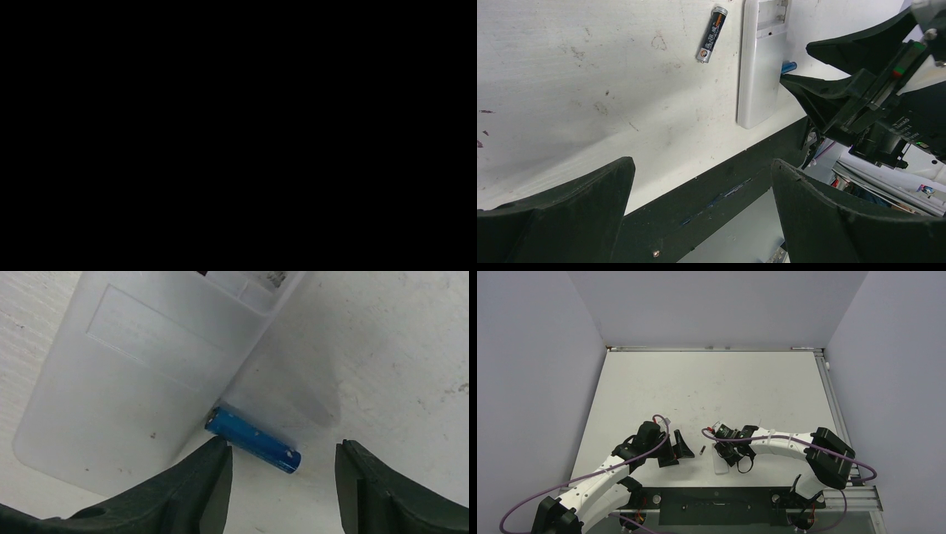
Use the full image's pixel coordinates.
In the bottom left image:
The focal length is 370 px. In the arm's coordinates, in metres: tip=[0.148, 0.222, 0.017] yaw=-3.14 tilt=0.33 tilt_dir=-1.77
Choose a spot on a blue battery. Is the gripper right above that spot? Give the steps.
Blue battery: pixel (254, 441)
Spot straight below the gripper: (281, 429)
Offset right in the picture ~ -0.011 m
Offset up in the picture ~ 0.001 m
Picture right, in the arm's axes = (cos(yaw), sin(yaw)) = (cos(-3.14), sin(-3.14)) = (-1.000, -0.002)
Picture up, in the arm's axes = (-sin(yaw), cos(yaw)) = (0.002, -1.000)
Move = offset right * picture right + offset up * picture up = -0.011 * (-1.000, -0.002) + 0.001 * (0.002, -1.000) = (0.011, -0.001) m
New position = tip + move = (0.148, 0.222) + (0.011, -0.001) = (0.159, 0.221) m
Length of the move = sqrt(0.011**2 + (-0.001)**2) = 0.011 m
Lined up (within 0.02 m)? 0.011 < 0.02, so yes
